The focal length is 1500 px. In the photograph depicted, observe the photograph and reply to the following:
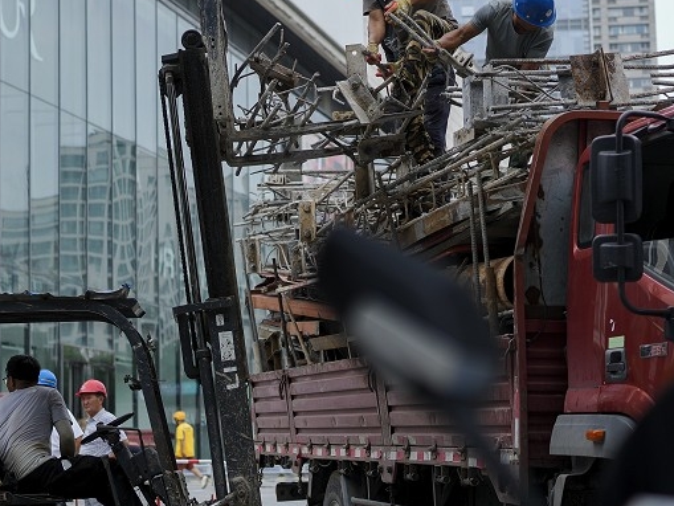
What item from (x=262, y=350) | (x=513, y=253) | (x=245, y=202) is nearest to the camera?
(x=513, y=253)

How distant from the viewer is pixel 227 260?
9.67 metres

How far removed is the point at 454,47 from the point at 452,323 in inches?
337

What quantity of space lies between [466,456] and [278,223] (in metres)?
6.67

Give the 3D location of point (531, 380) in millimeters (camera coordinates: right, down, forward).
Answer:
(1000, 656, 7664)

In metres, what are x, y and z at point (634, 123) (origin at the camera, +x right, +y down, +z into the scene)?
(1.43, -0.62, 7.19)

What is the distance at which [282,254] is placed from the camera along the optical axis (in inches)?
527

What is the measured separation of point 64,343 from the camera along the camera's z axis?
2870 centimetres

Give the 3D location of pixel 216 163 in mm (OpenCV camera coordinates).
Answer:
(-776, -575, 9689)

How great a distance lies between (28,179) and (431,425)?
68.9 ft

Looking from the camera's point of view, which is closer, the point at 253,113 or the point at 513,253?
the point at 513,253

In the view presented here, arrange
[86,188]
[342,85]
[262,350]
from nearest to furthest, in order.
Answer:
[342,85]
[262,350]
[86,188]

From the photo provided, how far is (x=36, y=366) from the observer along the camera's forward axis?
9277 millimetres

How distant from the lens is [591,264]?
23.3 feet

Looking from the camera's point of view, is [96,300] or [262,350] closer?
[96,300]

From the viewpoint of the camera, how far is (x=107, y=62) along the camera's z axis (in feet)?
107

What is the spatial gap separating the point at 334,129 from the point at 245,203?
100.0 feet

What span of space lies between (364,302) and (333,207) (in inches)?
422

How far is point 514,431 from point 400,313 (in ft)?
21.4

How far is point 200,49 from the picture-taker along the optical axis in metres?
9.42

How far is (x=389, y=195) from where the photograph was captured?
33.1 feet

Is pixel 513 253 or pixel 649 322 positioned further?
pixel 513 253

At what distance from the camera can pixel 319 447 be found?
11594 millimetres
